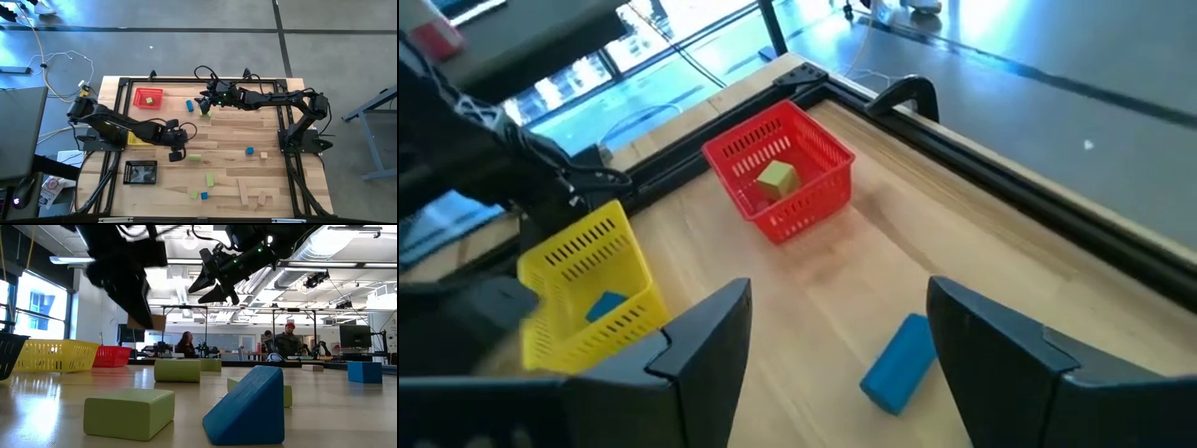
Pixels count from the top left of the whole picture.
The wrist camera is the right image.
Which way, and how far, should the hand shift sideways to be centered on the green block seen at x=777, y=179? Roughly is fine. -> Left: 4 cm
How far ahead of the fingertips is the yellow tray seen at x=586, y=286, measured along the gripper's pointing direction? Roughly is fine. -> 29 cm
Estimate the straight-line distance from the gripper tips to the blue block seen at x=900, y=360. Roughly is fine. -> 17 cm
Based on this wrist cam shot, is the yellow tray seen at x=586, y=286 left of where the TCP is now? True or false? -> True
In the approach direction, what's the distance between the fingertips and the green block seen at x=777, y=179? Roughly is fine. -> 31 cm
